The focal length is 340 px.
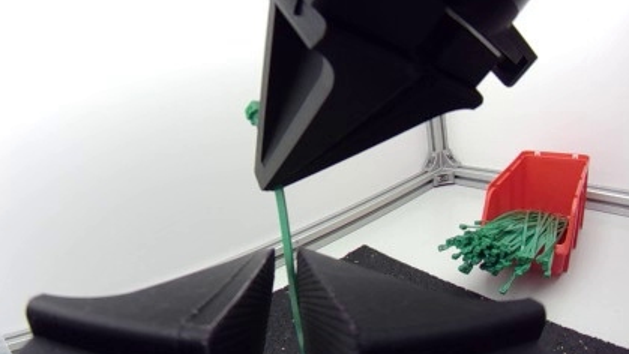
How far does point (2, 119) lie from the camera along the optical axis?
35.3 centimetres

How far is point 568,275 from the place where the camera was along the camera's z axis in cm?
38.3

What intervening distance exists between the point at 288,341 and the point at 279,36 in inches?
15.41

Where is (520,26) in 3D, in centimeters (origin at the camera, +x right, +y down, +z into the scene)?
(43.6, -30.4, 56.4)

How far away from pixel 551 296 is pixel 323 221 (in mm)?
452

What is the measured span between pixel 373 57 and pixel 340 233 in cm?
63.4

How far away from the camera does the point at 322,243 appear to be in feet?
2.16

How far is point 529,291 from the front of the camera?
15.16 inches

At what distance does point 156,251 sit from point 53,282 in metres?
0.20

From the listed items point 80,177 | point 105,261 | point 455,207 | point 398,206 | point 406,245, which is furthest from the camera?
point 398,206

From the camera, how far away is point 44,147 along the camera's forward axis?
1.319 ft

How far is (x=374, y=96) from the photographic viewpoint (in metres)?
0.08

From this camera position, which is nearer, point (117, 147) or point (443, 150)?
point (117, 147)

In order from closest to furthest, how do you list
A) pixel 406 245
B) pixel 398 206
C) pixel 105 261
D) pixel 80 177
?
pixel 80 177
pixel 105 261
pixel 406 245
pixel 398 206

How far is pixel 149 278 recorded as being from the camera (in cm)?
52.5

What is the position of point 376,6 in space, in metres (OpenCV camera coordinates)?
(0.012, -0.032, 0.058)

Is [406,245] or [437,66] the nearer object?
[437,66]

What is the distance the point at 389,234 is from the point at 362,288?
0.61m

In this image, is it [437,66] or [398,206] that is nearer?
[437,66]

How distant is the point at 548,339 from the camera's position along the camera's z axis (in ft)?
0.93

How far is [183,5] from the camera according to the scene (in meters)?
0.49

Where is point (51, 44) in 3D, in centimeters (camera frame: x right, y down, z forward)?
(-40.3, -20.4, 38.1)

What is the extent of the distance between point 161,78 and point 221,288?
1.707 ft
